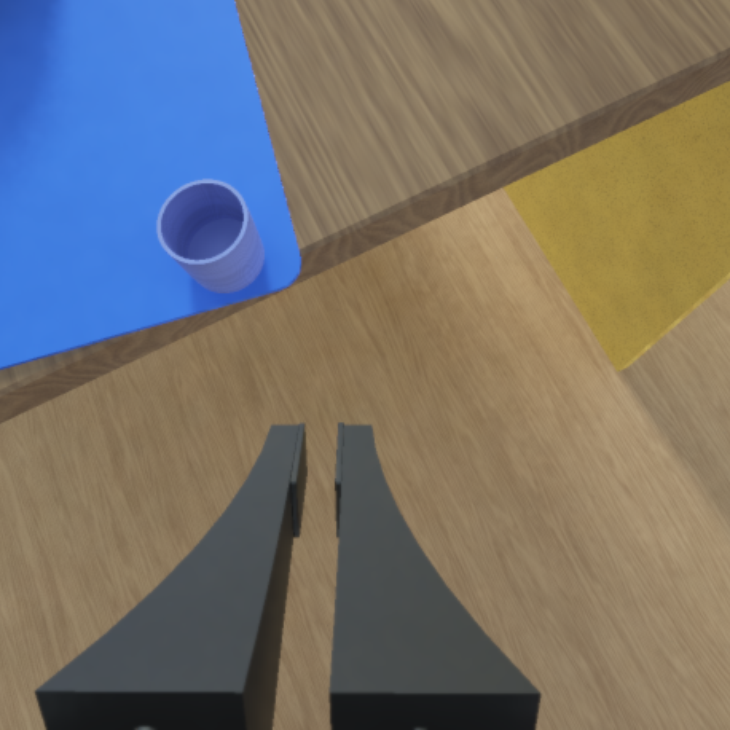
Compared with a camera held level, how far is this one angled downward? approx. 74 degrees
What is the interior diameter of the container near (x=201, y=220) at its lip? approx. 3.1 cm
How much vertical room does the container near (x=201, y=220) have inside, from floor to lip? approx. 2.6 cm
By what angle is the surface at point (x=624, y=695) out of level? approx. 0 degrees
